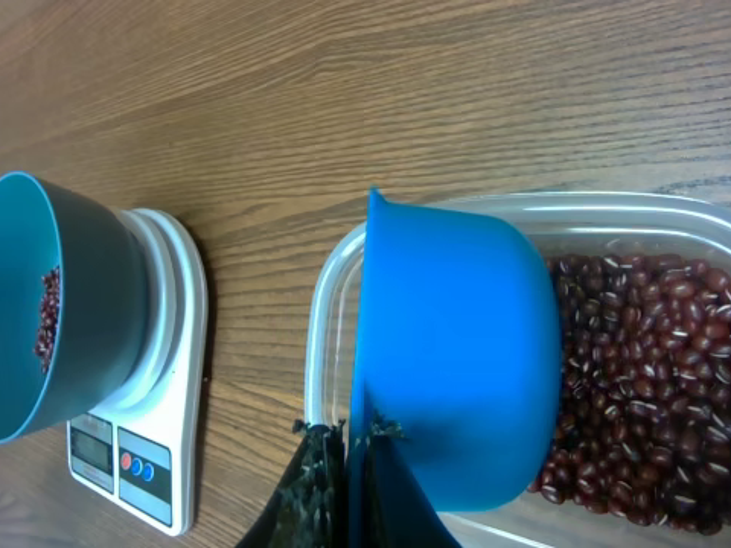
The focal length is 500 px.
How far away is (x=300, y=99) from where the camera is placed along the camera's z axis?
1.035 ft

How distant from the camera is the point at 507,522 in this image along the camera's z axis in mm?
221

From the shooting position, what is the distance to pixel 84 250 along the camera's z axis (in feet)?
0.895

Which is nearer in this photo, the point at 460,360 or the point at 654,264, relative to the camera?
the point at 460,360

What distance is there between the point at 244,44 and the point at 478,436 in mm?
335

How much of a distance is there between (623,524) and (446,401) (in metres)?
0.143

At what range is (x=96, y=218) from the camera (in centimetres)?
29.6

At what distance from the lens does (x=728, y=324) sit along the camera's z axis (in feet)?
0.487

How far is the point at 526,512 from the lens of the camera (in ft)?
0.713

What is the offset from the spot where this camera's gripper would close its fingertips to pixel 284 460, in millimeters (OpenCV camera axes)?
(-48, 78, 202)

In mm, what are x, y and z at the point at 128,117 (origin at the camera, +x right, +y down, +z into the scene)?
(-209, -138, 431)

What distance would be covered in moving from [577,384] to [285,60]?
268mm

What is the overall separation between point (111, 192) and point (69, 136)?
114mm

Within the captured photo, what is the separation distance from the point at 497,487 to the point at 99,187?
1.486 ft

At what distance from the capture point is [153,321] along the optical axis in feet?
1.032

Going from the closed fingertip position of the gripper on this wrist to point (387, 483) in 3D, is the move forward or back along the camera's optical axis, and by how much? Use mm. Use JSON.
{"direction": "back", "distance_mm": 26}

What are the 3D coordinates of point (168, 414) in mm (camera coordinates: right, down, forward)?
(-132, 94, 328)

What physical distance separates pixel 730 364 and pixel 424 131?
173 mm

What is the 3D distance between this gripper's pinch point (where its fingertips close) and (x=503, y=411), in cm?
3.4

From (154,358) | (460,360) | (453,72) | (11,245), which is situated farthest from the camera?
(11,245)

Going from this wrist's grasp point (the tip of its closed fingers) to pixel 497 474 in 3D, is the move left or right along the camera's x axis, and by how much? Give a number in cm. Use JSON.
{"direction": "right", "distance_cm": 3.1}

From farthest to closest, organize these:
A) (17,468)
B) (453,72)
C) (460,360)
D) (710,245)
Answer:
(17,468), (453,72), (710,245), (460,360)

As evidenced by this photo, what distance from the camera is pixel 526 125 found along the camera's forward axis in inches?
9.15

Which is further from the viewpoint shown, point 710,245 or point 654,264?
point 654,264

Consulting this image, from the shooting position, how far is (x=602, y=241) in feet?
0.520

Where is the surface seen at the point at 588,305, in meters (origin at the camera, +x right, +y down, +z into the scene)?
(0.081, 0.011, 0.180)

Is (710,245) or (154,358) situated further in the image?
(154,358)
